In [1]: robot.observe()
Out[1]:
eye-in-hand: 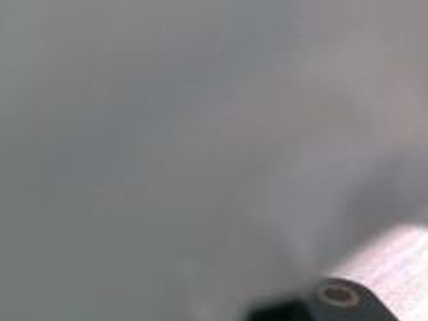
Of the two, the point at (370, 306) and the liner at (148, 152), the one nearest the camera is the point at (370, 306).
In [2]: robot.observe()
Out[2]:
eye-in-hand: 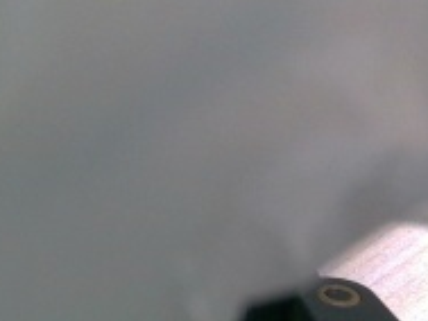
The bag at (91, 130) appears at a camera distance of 0.123m.
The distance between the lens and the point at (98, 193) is 0.116m.
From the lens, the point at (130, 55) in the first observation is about 0.125m away.
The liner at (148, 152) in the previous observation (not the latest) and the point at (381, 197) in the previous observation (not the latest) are 0.050m apart.
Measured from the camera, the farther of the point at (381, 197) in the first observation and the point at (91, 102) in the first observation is the point at (91, 102) in the first observation.
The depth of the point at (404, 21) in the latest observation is 0.130m.
